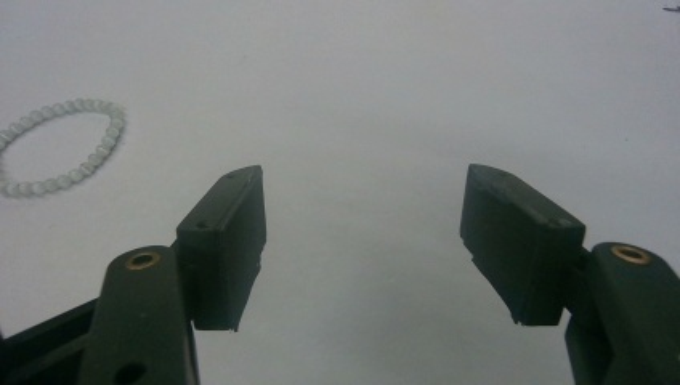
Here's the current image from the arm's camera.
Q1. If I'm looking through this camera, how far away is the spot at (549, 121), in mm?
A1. around 178 mm

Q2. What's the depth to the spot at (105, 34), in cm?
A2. around 22.6 cm

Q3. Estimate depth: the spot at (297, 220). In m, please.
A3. around 0.155 m

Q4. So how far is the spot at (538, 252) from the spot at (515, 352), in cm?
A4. around 7.6 cm

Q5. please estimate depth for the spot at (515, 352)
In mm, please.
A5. around 126 mm

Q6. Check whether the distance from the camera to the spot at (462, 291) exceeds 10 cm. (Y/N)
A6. Y

